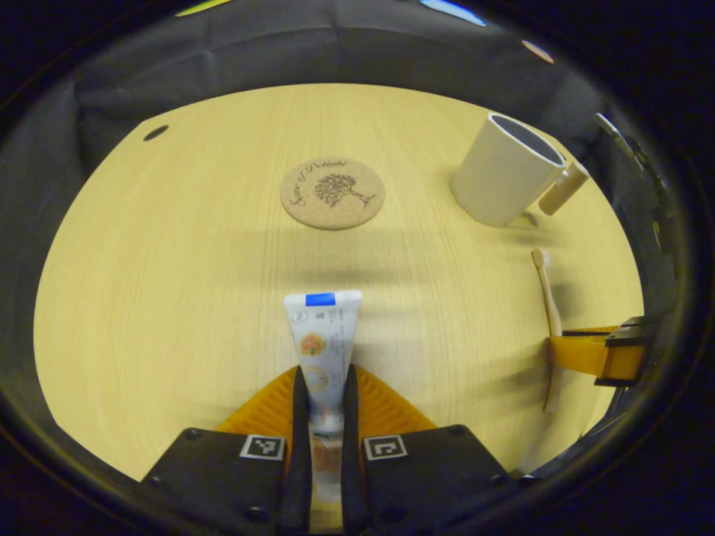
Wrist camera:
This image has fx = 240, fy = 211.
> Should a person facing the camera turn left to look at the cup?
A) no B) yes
B) yes
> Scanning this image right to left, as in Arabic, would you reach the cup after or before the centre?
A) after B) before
B) before
